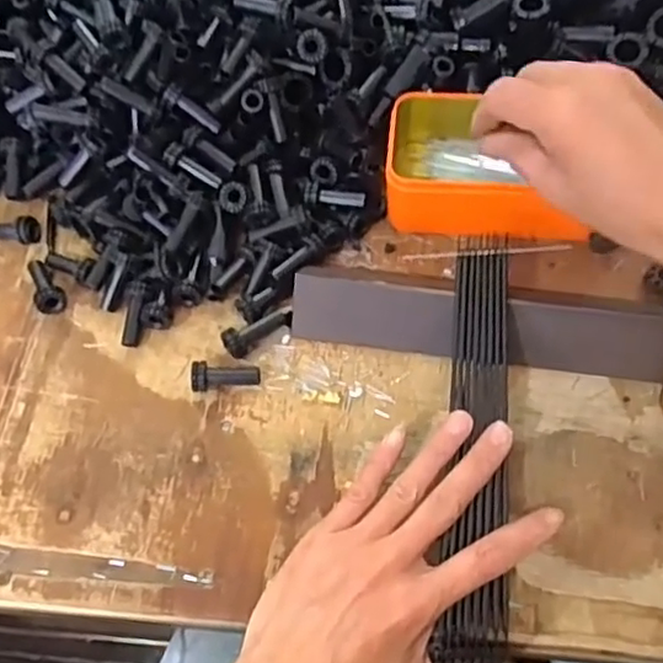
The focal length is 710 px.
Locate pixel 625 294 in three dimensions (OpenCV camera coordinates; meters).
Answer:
(0.182, -0.023, 0.430)

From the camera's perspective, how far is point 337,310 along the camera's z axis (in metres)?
0.42

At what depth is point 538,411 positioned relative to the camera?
400 mm

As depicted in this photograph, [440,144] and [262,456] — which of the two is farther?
[440,144]

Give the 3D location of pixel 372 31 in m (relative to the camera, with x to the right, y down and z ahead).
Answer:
(0.027, -0.192, 0.464)

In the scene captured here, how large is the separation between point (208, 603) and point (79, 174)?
0.28 meters

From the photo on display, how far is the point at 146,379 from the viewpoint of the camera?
43.1 cm

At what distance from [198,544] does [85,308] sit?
0.548 ft

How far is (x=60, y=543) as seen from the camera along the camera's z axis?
392 millimetres

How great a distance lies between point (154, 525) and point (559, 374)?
24.1 cm

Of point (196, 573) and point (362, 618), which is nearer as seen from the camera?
point (362, 618)

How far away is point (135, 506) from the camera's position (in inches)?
15.60

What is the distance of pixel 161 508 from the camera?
394 millimetres

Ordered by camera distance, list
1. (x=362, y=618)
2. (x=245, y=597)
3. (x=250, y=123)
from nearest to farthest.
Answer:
1. (x=362, y=618)
2. (x=245, y=597)
3. (x=250, y=123)

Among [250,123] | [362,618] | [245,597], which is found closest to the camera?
[362,618]

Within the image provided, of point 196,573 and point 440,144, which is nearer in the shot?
point 196,573

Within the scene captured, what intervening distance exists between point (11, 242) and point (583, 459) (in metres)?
0.38

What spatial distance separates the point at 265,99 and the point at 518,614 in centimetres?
33.0

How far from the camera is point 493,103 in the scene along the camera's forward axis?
1.190 ft

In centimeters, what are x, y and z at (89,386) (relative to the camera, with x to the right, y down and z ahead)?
(-14.1, 3.3, 43.3)

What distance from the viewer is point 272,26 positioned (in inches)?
17.87

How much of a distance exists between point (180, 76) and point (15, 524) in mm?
273

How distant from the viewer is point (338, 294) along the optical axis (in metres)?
0.42
